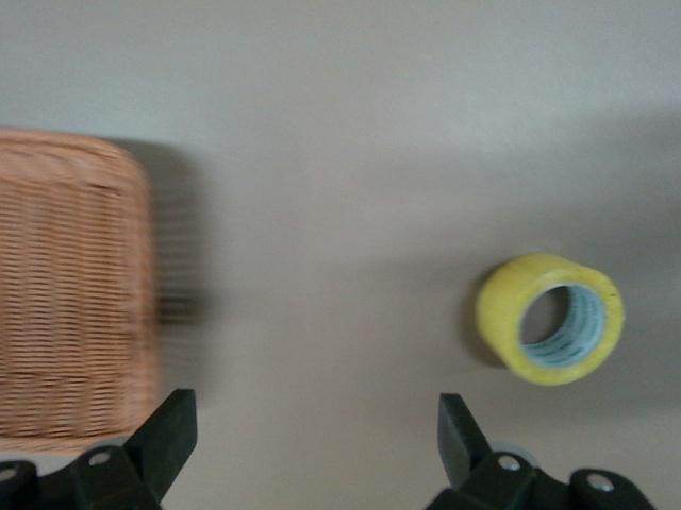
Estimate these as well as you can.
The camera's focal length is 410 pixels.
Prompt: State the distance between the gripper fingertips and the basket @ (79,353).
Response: 30 centimetres.

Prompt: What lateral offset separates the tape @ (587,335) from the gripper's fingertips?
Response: Right: 23 centimetres.

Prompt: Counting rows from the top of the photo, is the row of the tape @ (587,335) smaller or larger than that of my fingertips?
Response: Smaller.

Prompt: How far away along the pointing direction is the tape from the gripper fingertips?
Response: 20 centimetres.

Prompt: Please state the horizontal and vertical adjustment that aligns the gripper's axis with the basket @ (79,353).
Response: Left: 22 centimetres, down: 4 centimetres.

